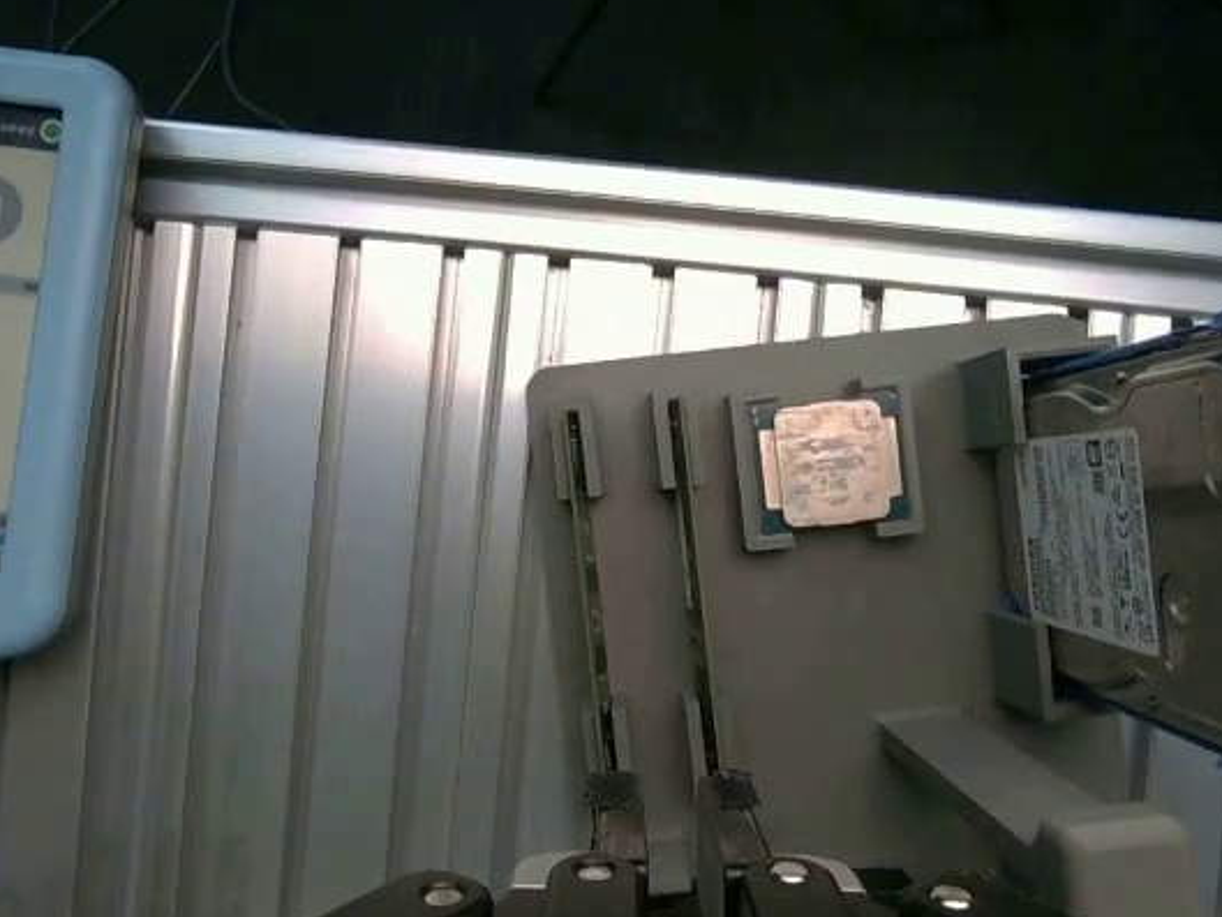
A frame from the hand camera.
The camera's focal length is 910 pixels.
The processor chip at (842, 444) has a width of forty-three millimetres.
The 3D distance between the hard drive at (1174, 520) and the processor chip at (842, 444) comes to one hundred fourteen millimetres.
